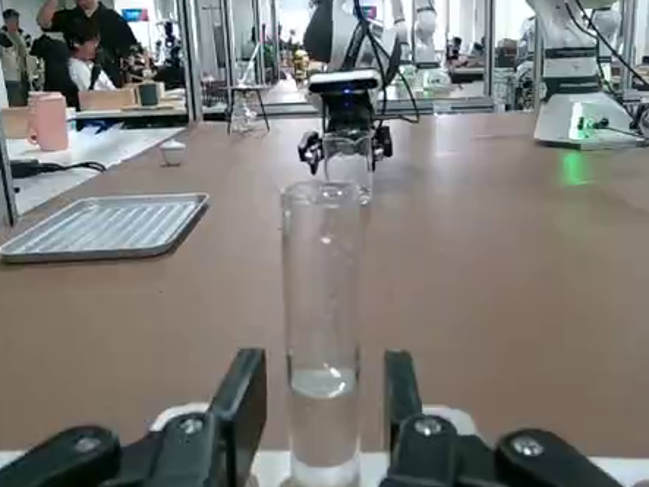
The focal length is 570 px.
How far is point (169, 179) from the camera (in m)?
1.024
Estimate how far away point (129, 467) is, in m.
0.104
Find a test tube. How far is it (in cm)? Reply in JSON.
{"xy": [321, 222], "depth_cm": 13.5}
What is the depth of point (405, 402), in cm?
12.0
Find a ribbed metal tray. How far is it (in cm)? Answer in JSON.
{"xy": [134, 225], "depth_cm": 72.8}
